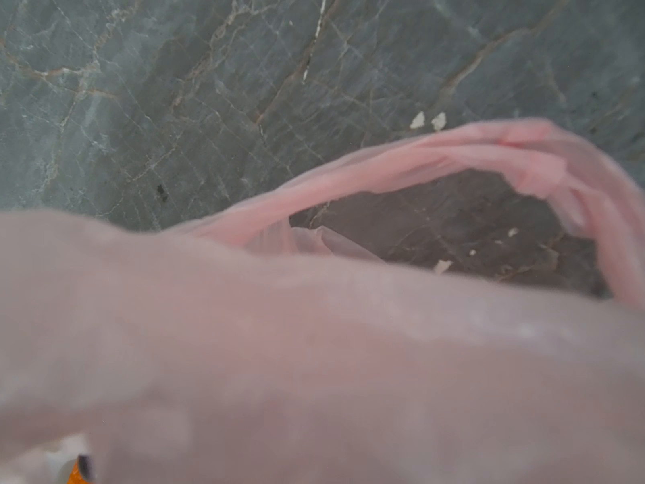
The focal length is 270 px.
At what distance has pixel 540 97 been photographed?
99 millimetres

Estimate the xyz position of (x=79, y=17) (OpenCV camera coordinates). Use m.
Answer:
(-0.131, -0.114, 0.135)

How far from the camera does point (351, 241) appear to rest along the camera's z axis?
121 millimetres

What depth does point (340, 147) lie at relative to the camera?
0.379 ft

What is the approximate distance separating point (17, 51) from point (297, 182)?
0.640 feet

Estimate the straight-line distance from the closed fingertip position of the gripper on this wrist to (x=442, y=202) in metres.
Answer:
0.087

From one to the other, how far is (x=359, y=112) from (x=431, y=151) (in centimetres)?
3.2

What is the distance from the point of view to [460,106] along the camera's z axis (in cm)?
10.4

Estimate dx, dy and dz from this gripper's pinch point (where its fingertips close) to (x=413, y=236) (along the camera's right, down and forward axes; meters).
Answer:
(0.046, -0.052, 0.021)

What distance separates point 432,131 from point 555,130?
0.123 feet

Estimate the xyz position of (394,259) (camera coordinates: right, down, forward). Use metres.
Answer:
(0.030, 0.007, 0.118)

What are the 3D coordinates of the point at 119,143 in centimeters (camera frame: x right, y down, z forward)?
(-11.4, -5.1, 14.2)

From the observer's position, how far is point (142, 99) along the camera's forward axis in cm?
13.4

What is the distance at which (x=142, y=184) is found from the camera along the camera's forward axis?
5.60 inches

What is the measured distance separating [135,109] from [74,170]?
0.060 metres

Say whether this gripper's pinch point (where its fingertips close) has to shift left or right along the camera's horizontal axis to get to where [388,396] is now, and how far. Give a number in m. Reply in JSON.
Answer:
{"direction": "right", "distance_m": 0.030}

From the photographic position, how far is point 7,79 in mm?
154

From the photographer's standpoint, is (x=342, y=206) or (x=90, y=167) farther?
(x=90, y=167)

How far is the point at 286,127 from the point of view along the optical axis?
119 millimetres

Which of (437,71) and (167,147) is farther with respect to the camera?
(167,147)

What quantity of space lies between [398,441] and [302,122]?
113 millimetres

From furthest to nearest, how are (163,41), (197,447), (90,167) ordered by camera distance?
1. (90,167)
2. (163,41)
3. (197,447)

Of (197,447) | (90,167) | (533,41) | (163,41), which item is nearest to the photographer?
(197,447)

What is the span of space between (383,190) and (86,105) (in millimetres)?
170

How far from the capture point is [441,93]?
4.11 inches

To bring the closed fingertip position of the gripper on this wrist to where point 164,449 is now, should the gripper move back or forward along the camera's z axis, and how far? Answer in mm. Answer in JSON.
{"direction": "back", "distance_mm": 33}

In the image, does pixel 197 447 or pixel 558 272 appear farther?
pixel 558 272
